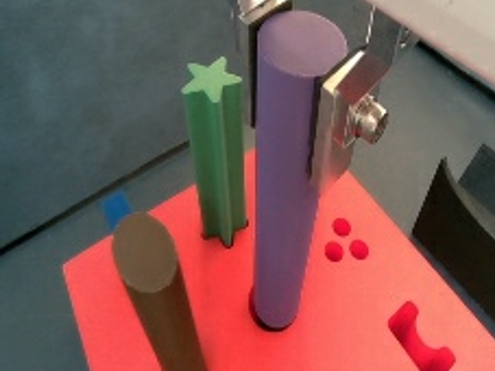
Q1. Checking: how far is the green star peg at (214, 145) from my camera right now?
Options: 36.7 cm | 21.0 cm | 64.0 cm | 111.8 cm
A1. 21.0 cm

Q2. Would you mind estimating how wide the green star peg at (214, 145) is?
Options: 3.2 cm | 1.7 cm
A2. 3.2 cm

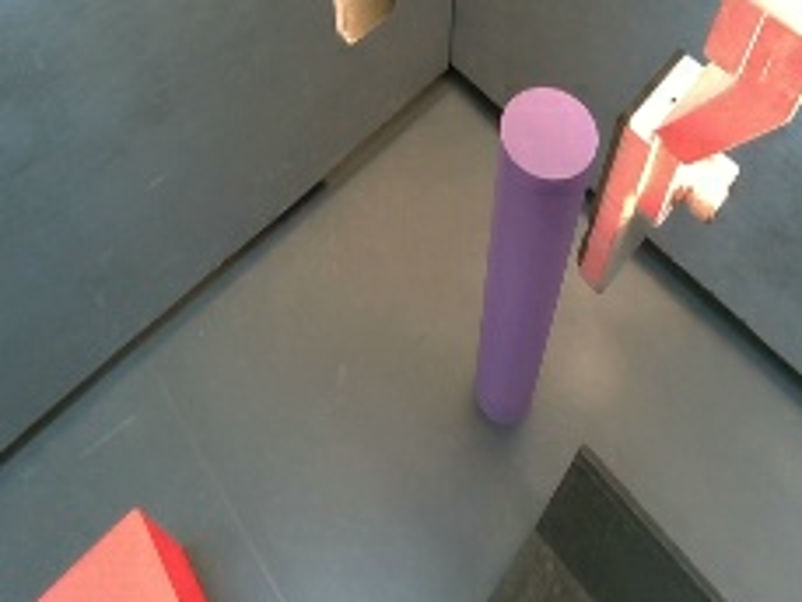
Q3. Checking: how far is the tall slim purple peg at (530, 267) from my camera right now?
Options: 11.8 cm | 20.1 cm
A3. 20.1 cm

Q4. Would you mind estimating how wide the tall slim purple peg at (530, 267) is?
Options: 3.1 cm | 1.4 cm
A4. 3.1 cm

